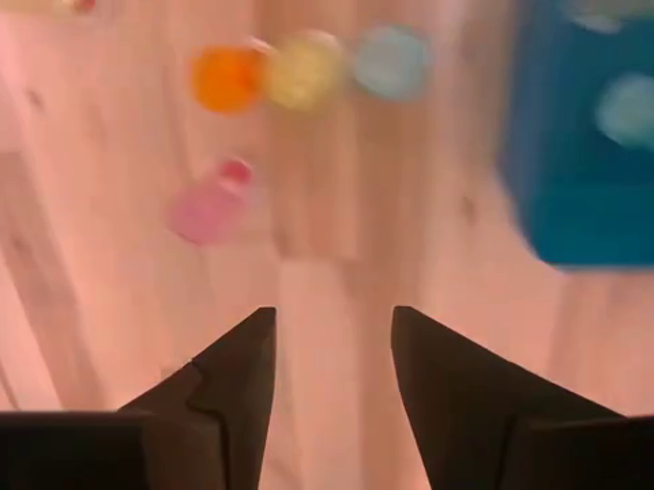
Need the left-right offset of the pink bottle seen at (207, 204) wrt the fingertips.
=> Left by 5.8 centimetres
How far in front of the tool tip does the pink bottle seen at (207, 204) sit along the approach axis, ignoring sideways offset?
=> 14.0 centimetres
